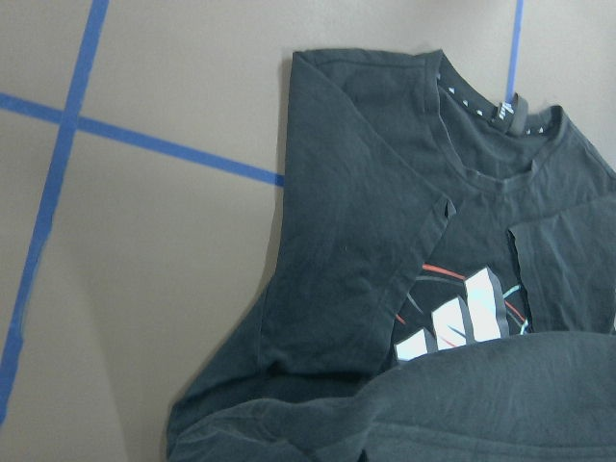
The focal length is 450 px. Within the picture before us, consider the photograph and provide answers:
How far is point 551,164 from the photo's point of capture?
0.506m

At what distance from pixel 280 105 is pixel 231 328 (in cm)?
18.3

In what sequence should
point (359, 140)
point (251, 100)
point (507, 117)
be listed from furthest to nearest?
point (507, 117) → point (359, 140) → point (251, 100)

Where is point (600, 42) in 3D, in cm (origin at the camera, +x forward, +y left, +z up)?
(56.1, -36.8, 24.1)

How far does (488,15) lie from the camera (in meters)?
0.475

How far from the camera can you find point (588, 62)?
1.802 feet

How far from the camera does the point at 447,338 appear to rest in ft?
1.425

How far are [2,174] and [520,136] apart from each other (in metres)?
0.476

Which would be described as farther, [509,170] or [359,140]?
[509,170]

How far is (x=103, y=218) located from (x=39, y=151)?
0.057 m

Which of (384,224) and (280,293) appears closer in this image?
(280,293)

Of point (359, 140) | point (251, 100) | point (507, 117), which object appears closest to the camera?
point (251, 100)

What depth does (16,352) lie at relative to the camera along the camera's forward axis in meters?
0.281

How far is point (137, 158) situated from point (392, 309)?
9.78 inches

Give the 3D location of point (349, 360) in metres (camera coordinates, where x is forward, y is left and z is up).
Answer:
(0.385, -0.036, -0.109)

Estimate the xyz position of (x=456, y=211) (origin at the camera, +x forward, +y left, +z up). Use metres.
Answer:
(0.445, -0.147, 0.022)

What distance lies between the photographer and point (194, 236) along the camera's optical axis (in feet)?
1.091

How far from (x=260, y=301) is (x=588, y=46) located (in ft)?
1.699

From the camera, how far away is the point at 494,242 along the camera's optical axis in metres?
0.467

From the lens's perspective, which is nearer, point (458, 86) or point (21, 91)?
point (21, 91)

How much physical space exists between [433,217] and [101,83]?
0.996 feet

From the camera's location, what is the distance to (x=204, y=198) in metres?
0.336

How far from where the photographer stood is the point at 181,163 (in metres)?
0.330
